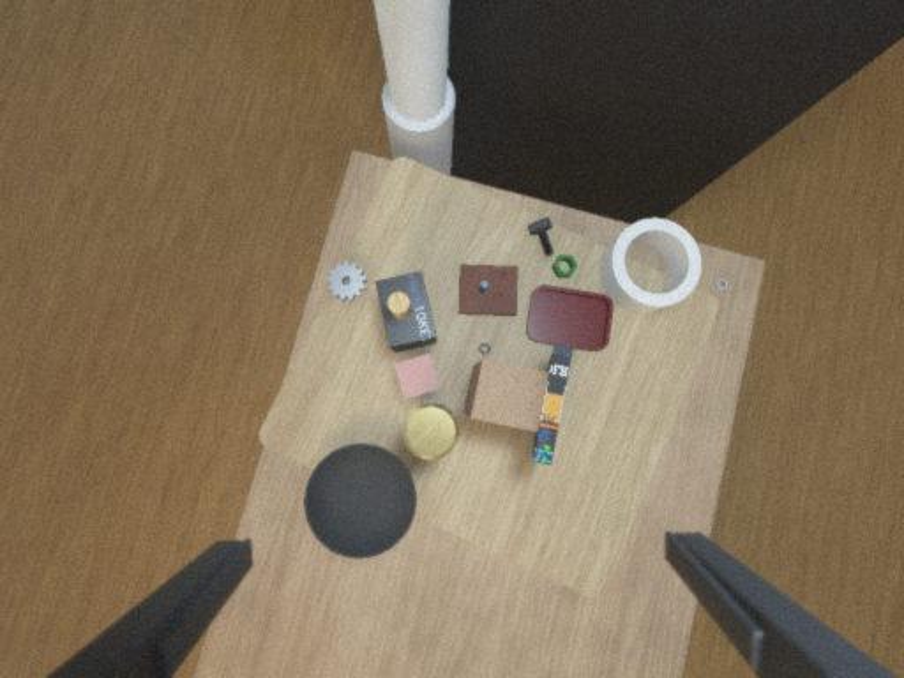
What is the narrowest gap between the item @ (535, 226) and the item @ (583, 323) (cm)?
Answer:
~3.5 centimetres.
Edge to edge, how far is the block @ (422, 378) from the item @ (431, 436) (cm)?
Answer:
~0.9 centimetres.
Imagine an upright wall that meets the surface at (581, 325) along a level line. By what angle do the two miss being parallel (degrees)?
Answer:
~90 degrees.
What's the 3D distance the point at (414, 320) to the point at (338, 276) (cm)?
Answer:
~12.8 centimetres.
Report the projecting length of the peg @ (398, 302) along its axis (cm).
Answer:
~4.0 centimetres.
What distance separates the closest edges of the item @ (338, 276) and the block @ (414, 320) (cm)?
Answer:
~2.1 centimetres.
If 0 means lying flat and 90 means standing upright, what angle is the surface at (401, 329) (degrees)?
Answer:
~1 degree.
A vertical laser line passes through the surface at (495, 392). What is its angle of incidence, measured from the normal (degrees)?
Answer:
~0 degrees.
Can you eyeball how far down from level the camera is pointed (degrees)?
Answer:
~84 degrees.
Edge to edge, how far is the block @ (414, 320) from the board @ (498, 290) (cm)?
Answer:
~3.4 centimetres.
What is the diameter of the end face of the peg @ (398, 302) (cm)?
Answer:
~2.1 centimetres.
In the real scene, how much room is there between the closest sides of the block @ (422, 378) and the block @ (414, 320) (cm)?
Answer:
~1.3 centimetres.
